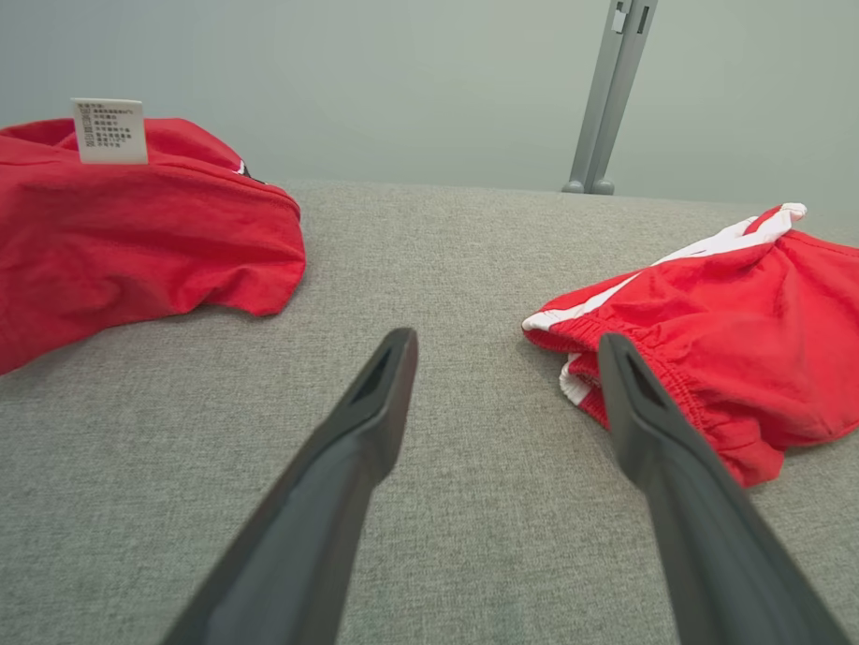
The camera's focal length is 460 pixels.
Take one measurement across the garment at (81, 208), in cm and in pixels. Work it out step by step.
True size ≈ 10.4 cm
Edges: (61, 119), (110, 328)
Apparent size = √((110 − 61)² + (328 − 119)²) = 215 px
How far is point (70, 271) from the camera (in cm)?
19.7
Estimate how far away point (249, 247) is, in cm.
24.0
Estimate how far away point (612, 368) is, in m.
0.09
